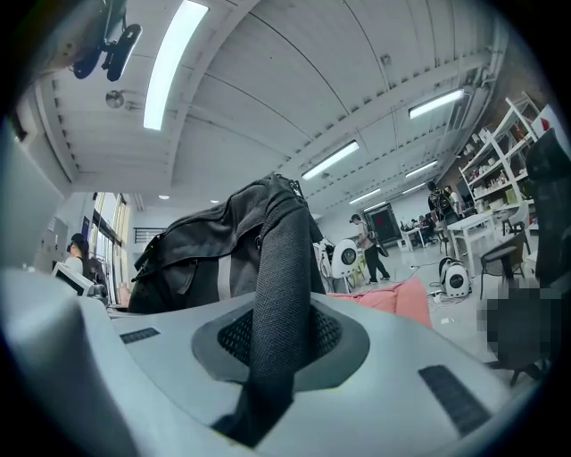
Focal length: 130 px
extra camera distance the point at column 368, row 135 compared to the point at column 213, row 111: 0.9 m
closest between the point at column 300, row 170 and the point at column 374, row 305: the point at column 374, row 305
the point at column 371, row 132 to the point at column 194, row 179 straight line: 3.6 m
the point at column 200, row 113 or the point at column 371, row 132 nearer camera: the point at column 200, row 113
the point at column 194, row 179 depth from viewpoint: 2.3 m
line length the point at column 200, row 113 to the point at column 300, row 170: 2.2 m
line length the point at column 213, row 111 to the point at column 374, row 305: 2.3 m
